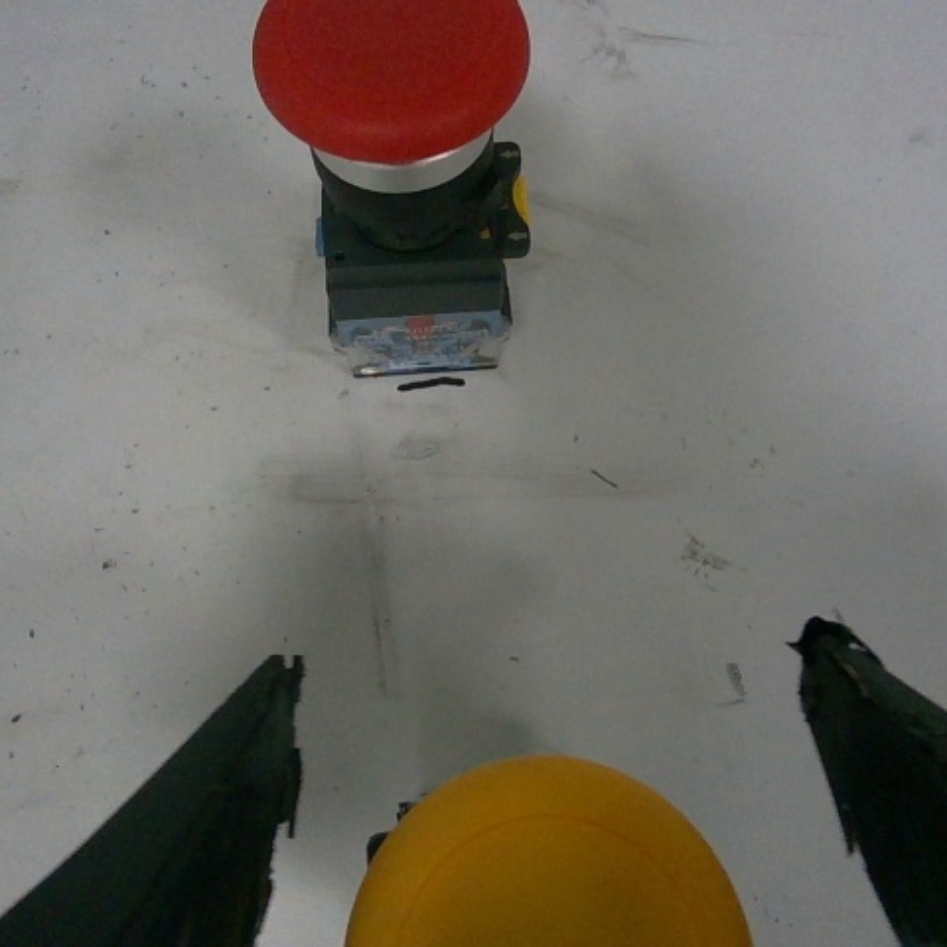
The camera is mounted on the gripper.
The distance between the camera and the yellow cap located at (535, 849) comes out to 2.9 inches.
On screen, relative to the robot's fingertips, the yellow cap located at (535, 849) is lower.
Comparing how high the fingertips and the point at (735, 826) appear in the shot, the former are higher.
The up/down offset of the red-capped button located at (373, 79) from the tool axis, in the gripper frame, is 2.5 inches up.
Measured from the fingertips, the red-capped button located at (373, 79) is 3.2 inches away.
